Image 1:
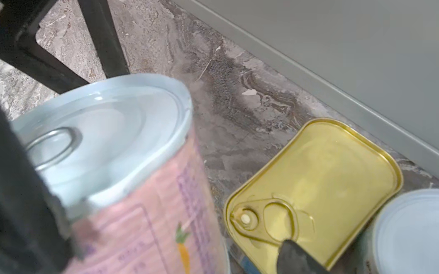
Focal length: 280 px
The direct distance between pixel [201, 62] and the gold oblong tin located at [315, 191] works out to 16.3 cm.
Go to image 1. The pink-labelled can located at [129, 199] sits 5.5 cm from the camera.
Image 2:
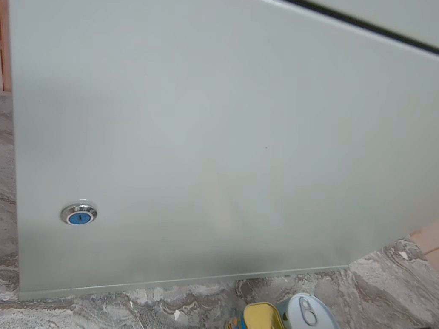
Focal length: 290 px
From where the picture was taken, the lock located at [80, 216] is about 18.8 cm away.
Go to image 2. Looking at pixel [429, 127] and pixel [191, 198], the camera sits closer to pixel [191, 198].
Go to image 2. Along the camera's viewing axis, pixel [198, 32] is 12.8 cm out.
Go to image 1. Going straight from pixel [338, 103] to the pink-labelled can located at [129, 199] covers 24.1 cm.
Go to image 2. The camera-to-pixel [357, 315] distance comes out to 53.2 cm.
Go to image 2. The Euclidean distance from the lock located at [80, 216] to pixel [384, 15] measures 19.8 cm.
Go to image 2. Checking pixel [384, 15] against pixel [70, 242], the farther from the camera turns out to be pixel [70, 242].
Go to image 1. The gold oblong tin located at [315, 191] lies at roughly 18.9 cm from the camera.
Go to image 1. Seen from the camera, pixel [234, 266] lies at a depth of 21.1 cm.
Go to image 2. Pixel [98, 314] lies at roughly 30.6 cm from the camera.
